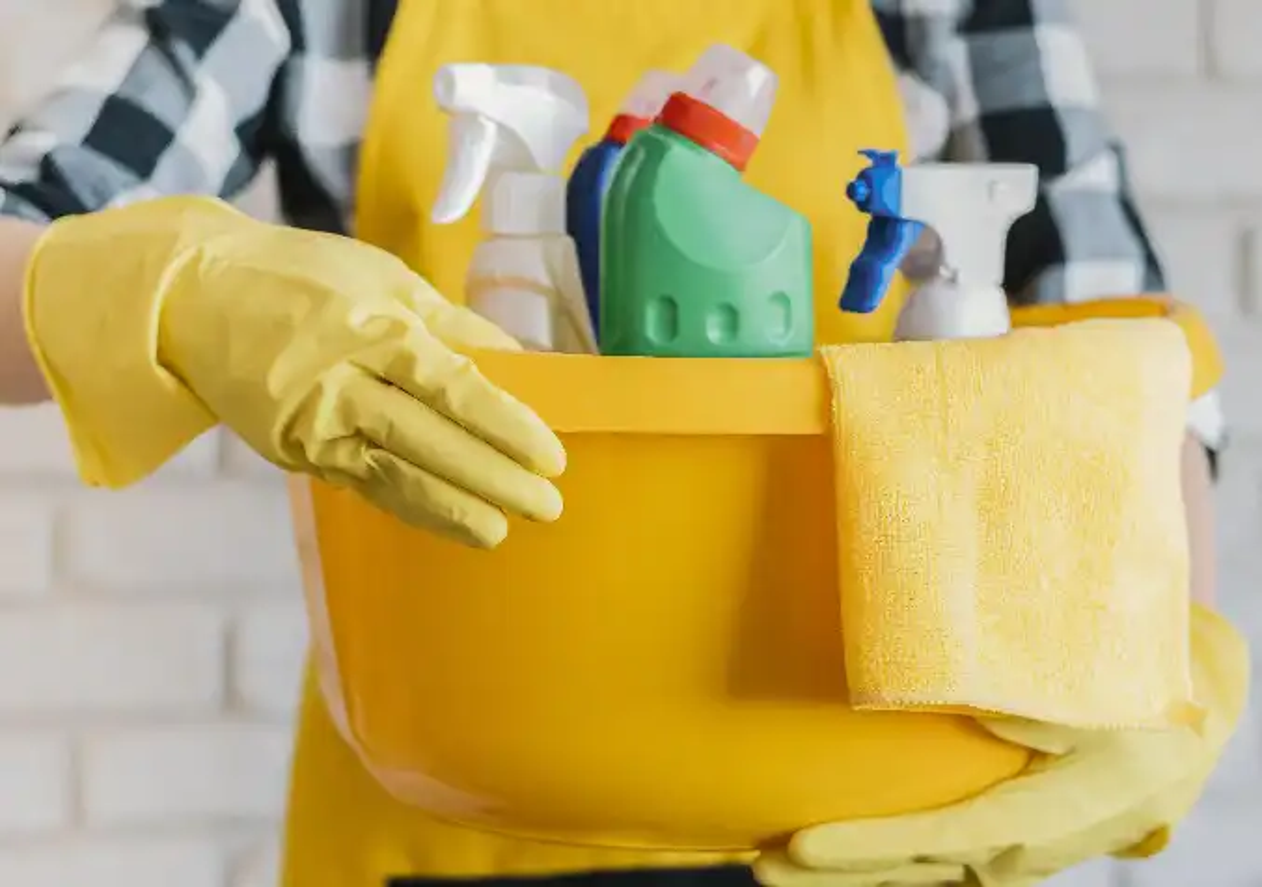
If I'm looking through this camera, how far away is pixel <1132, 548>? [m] 0.900
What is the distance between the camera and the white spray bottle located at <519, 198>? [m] 0.981
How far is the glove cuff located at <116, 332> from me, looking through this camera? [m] 0.874
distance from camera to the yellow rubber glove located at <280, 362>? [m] 0.857
